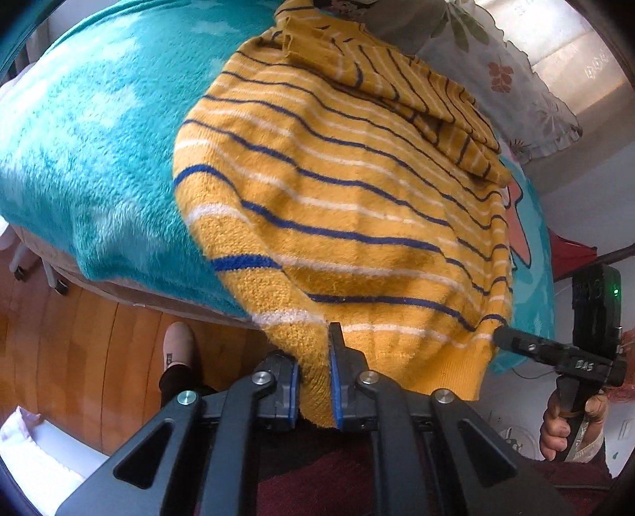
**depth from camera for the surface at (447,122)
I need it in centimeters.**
22.1 centimeters

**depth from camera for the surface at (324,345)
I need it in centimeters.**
10.0 centimeters

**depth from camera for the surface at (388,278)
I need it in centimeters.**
14.5 centimeters

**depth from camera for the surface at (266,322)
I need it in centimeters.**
9.2 centimeters

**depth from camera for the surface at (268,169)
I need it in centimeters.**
12.5 centimeters

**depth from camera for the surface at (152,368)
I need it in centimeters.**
65.4 centimeters

